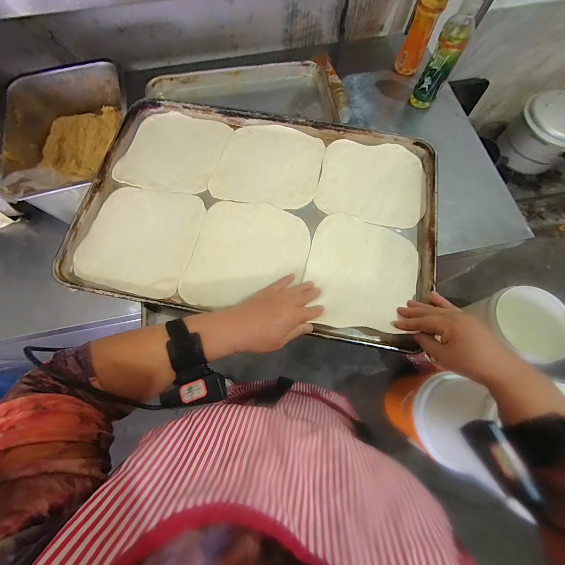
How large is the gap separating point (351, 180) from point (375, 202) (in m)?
0.063

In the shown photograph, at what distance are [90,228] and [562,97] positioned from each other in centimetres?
161.9

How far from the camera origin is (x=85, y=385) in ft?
0.835

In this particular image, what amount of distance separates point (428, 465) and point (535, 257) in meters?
1.314

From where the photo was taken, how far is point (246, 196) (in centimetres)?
46.5

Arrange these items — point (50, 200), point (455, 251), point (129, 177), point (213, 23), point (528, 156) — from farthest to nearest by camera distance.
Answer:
1. point (528, 156)
2. point (213, 23)
3. point (455, 251)
4. point (50, 200)
5. point (129, 177)

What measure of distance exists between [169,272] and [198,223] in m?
0.102

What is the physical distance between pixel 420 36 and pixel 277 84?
44.2 cm

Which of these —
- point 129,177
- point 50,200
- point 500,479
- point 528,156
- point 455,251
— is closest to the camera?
point 500,479

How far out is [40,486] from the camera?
17.7cm

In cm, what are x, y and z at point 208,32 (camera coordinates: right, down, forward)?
(-22.7, -76.8, 77.5)

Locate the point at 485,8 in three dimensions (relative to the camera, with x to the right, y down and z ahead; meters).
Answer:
(0.479, -0.647, 0.595)

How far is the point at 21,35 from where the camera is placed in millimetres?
662

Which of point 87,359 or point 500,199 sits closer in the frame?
point 87,359

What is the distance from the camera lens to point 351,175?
0.480 metres

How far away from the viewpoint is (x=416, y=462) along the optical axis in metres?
1.151

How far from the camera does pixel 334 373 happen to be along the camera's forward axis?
1.259 metres

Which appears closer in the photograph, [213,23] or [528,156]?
[213,23]

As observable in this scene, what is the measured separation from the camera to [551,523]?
0.222 metres

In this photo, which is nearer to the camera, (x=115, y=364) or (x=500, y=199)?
(x=115, y=364)

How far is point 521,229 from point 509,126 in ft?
2.936

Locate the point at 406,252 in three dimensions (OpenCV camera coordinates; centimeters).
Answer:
(21.2, -5.2, 43.2)

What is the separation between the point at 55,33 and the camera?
70.4cm
